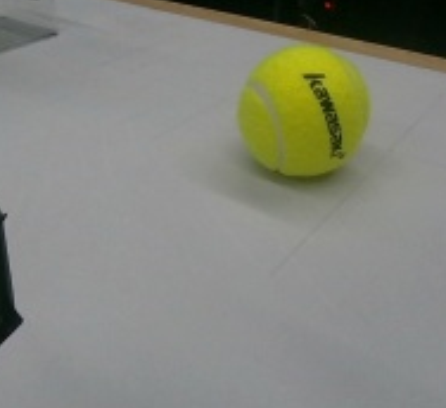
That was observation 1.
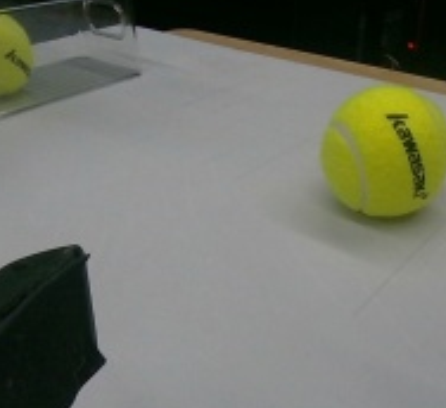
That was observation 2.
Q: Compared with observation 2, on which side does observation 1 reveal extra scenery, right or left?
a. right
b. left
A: a. right
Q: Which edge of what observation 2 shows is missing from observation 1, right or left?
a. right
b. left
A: b. left
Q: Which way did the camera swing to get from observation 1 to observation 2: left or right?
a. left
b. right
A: a. left
